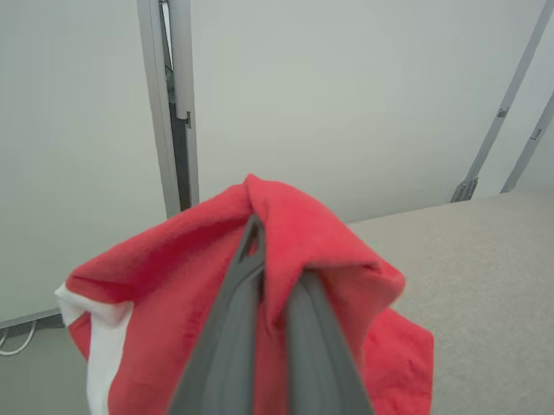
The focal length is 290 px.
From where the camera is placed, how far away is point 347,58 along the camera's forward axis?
23.97 inches

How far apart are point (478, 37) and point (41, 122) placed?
39.93 inches

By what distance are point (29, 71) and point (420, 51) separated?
2.598 ft

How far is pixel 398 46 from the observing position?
0.645m

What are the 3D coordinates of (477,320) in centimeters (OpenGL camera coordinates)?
(24.4, -13.8, -33.8)

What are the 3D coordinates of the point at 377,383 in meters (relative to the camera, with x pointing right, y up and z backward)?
(0.077, -0.136, -0.215)

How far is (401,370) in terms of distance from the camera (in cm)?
22.1

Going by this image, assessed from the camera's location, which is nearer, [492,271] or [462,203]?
[492,271]

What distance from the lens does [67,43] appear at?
1.305 ft

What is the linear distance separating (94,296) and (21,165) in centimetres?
46.8

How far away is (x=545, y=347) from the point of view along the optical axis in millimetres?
310

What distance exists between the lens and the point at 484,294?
37.4 centimetres

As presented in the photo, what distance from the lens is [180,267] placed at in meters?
0.133

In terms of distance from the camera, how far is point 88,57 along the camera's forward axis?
0.418 m

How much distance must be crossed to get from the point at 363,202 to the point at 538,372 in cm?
64.7

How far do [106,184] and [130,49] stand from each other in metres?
0.245

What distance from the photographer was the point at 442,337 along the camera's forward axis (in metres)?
0.315

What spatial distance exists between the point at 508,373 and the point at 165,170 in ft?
1.983

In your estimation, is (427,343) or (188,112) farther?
(188,112)

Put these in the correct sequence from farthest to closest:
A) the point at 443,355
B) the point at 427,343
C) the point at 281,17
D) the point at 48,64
the point at 281,17
the point at 48,64
the point at 443,355
the point at 427,343

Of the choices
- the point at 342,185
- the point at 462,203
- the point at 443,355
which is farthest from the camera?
the point at 342,185

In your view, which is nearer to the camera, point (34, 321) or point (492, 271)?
point (492, 271)

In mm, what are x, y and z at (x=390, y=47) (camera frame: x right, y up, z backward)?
(260, 368, -638)
